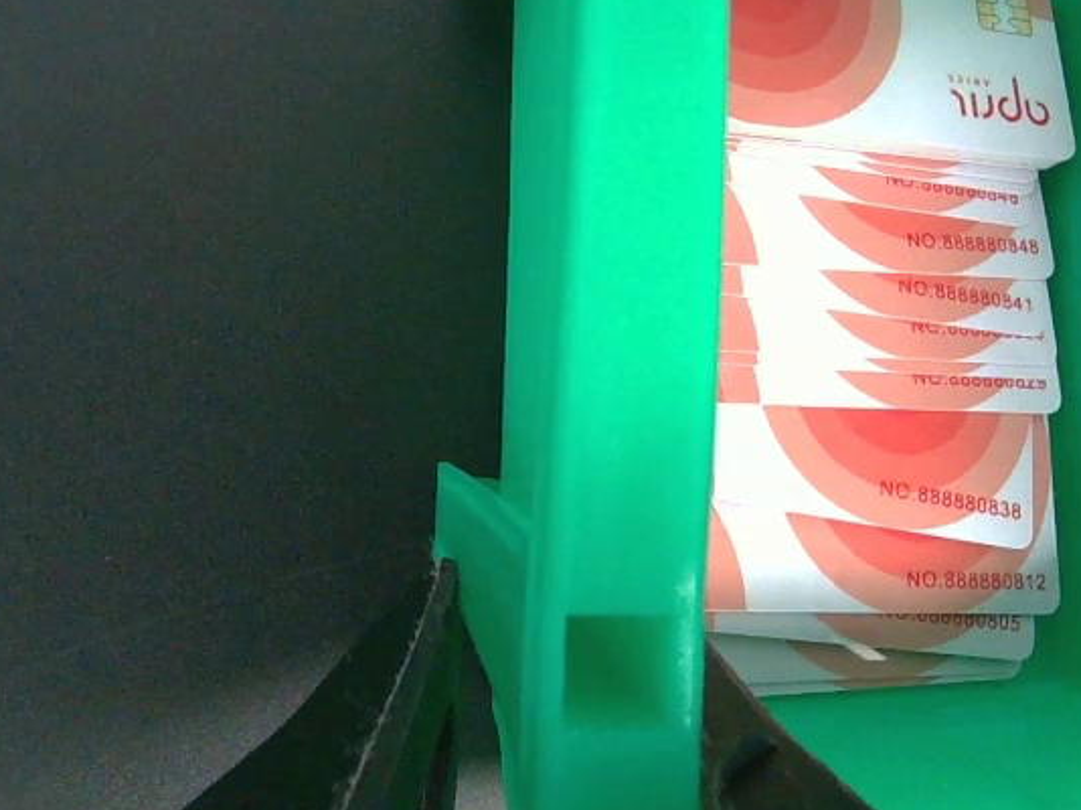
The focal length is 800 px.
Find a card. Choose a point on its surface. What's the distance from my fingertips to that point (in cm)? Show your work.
Where the fingertips would meet: pixel (533, 610), depth: about 9.6 cm
Card: pixel (938, 472), depth: about 12.8 cm
Ahead = object depth - fingertip depth = 12.8 - 9.6 = 3.2 cm
Right of the fingertips: about 6.6 cm
Down from the fingertips: about -1.1 cm
Total distance = sqrt(ahead^2 + right^2 + down^2) = sqrt(3.2^2 + 6.6^2 + (-1.1)^2) = 7.4 cm
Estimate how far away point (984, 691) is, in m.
0.127
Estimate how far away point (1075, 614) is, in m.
0.132
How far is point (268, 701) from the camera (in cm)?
11.5
